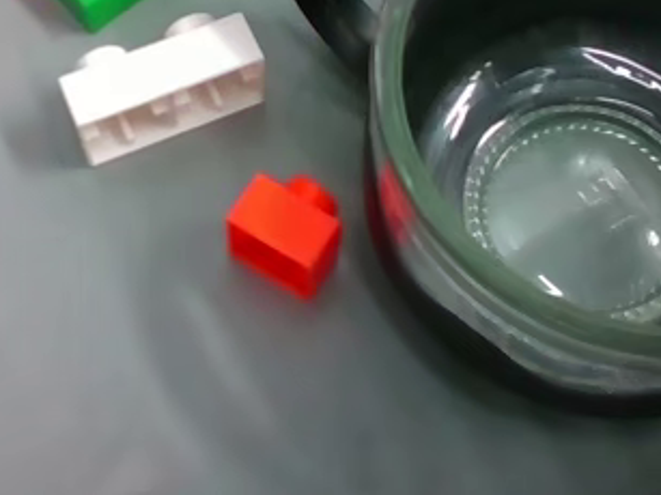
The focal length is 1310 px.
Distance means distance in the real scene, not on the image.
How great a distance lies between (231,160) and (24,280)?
0.039 m

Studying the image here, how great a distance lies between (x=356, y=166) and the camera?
220 millimetres

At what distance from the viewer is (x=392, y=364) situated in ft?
0.683

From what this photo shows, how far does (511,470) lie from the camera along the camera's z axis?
203mm

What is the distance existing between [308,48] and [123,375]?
6.5 cm

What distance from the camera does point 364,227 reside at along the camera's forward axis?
215mm

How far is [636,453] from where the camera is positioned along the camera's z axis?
8.03 inches

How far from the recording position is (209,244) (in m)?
0.214

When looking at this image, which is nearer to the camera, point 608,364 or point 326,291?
point 608,364

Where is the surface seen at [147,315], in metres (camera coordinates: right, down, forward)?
(-0.029, 0.011, 0.210)

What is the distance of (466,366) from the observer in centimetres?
20.8

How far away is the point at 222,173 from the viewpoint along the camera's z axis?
0.717 feet

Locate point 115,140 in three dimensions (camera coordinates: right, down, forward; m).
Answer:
(-0.035, -0.018, 0.215)

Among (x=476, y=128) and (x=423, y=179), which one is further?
(x=476, y=128)

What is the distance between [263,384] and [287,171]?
0.120 ft

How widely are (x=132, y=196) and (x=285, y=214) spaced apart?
3.0 centimetres

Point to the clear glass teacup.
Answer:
(647, 132)

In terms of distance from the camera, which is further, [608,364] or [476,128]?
[476,128]
